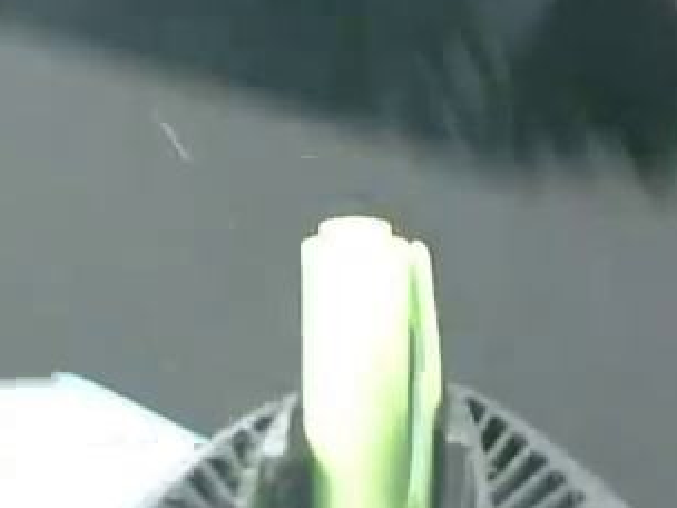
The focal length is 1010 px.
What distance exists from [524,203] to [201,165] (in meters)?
0.170

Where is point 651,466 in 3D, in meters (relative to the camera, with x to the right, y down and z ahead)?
(0.123, 0.084, 0.388)

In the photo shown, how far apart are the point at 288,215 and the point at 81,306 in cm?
11.1

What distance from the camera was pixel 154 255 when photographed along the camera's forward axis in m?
0.478

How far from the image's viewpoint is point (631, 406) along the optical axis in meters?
0.412

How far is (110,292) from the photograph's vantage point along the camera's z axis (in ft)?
1.498

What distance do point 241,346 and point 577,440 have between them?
145 millimetres

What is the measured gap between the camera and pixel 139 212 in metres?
0.502

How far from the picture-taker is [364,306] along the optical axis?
0.416 ft

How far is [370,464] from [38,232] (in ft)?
1.275

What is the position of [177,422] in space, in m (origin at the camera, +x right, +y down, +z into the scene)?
(-0.062, 0.065, 0.400)

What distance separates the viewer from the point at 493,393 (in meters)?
0.415

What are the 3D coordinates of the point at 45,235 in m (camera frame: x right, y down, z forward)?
(-0.136, -0.009, 0.487)

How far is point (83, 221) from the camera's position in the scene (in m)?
0.496

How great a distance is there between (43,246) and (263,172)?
116mm

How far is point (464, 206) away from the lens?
20.31 inches

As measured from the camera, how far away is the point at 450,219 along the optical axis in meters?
0.507

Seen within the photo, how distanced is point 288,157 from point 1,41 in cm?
20.7
